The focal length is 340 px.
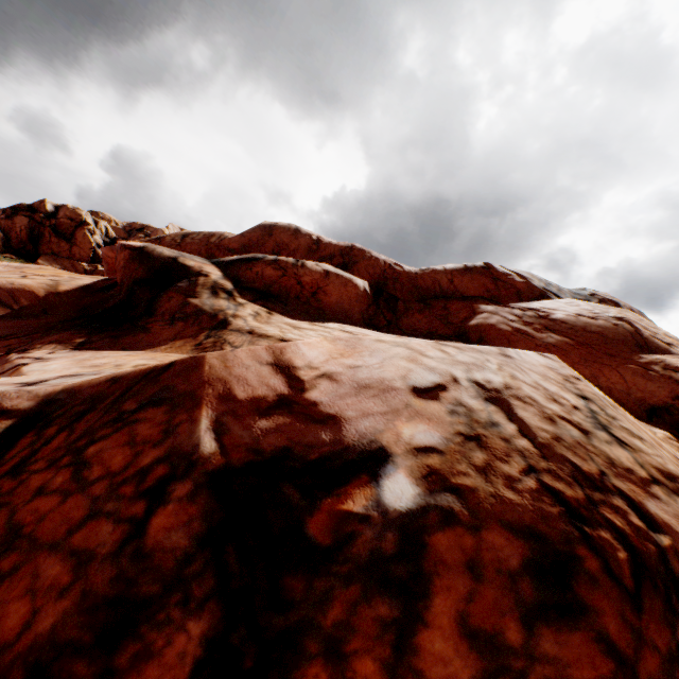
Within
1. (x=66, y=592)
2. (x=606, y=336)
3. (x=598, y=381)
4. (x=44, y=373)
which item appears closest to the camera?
(x=66, y=592)

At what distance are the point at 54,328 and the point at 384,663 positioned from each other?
1429cm

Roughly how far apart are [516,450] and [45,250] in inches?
2998

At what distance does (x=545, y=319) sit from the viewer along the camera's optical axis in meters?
14.6

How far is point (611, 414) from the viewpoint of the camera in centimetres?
520

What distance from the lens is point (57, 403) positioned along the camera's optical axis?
4613mm

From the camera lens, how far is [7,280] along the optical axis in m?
13.1

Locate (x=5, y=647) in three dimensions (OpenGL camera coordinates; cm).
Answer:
(-232, -215, -236)

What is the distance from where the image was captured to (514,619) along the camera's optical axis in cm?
255

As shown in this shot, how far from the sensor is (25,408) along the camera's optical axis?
15.5 feet

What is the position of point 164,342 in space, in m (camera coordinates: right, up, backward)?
(-5.06, -0.08, -9.84)

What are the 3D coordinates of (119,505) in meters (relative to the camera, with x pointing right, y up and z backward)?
(-1.86, -1.40, -2.87)

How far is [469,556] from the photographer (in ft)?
8.66

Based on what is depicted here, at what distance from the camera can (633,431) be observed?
4.96 meters

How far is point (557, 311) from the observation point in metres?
15.2

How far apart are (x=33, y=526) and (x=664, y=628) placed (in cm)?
523

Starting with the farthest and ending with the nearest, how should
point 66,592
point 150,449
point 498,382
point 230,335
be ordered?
point 230,335, point 498,382, point 150,449, point 66,592

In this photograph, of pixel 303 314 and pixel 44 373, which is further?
pixel 303 314

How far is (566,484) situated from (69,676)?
423 cm

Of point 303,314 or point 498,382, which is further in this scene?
point 303,314

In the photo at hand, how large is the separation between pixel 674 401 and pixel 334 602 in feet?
44.5

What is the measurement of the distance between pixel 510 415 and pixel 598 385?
1035 centimetres

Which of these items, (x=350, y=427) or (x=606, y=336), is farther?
(x=606, y=336)
